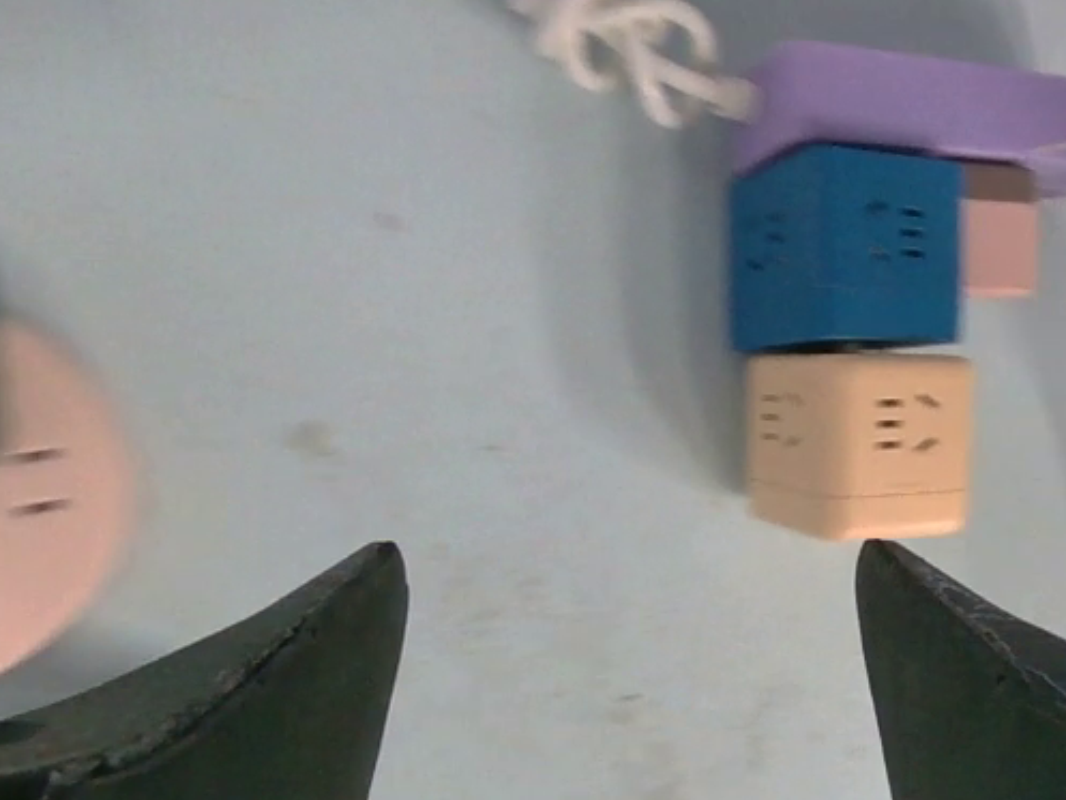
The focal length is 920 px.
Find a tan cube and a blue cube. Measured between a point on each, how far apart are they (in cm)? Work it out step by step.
Tan cube: at (856, 415), depth ~ 27.8 cm
Blue cube: at (844, 215), depth ~ 28.0 cm
Gap across the image ~ 6.1 cm
Depth gap = 28.0 - 27.8 = 0.2 cm
Distance = sqrt(gap across the image**2 + depth gap**2) = sqrt(6.1**2 + 0.2**2) = 6.1 cm
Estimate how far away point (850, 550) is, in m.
0.35
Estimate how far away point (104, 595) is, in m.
0.26
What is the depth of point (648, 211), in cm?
31.9
